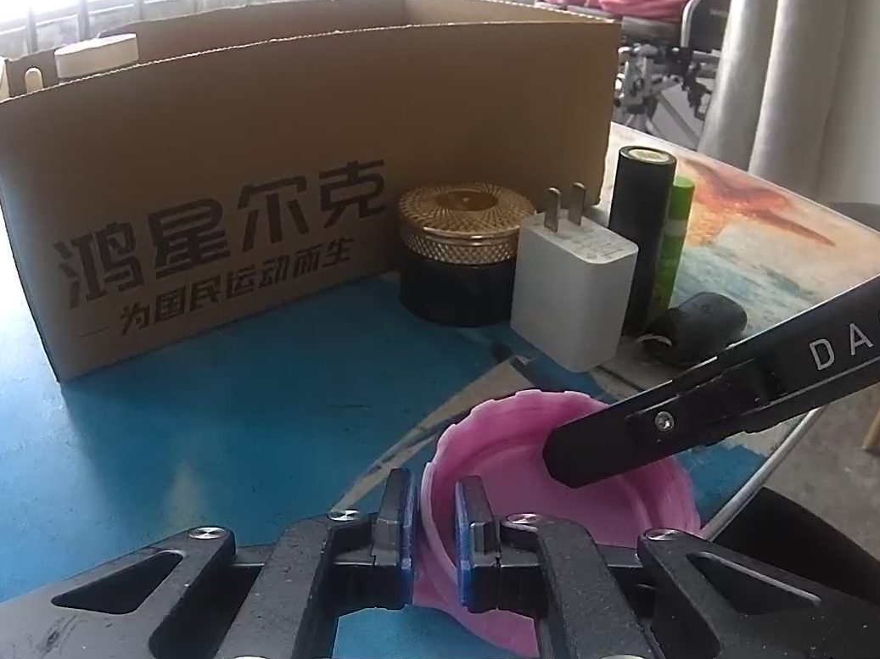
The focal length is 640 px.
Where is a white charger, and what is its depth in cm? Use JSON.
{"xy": [575, 288], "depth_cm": 21.9}
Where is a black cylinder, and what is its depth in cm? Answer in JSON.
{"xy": [641, 220], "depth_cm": 22.3}
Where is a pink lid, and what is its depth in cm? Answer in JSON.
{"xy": [503, 451], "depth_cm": 15.6}
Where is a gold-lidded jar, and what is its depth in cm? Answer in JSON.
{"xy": [465, 250], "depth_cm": 23.3}
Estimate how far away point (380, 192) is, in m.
0.257
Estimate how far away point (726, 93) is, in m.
1.113
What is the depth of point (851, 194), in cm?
107.2
